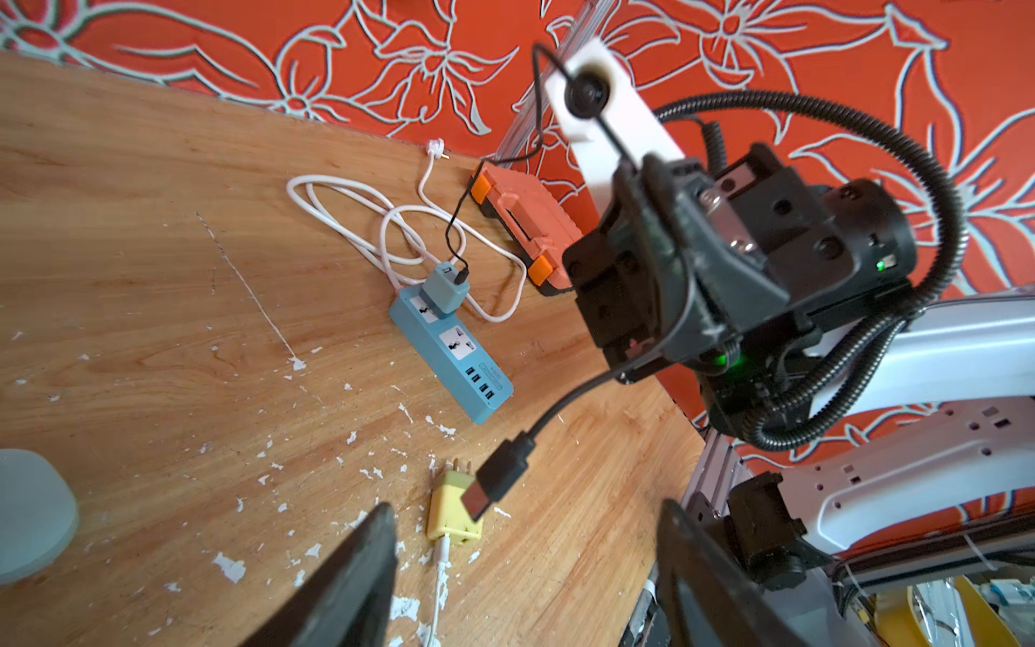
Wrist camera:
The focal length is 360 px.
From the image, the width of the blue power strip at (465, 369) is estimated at 2.1 in.
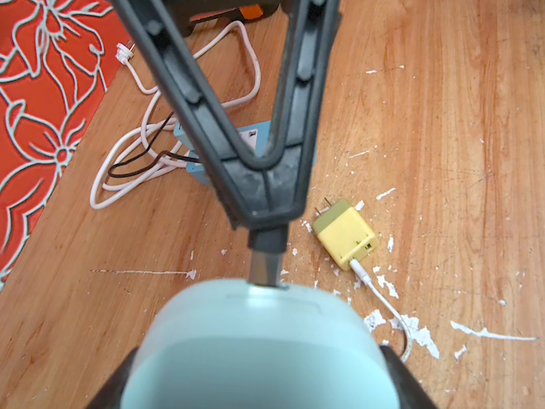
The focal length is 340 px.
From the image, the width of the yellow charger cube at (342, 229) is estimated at 1.6 in.
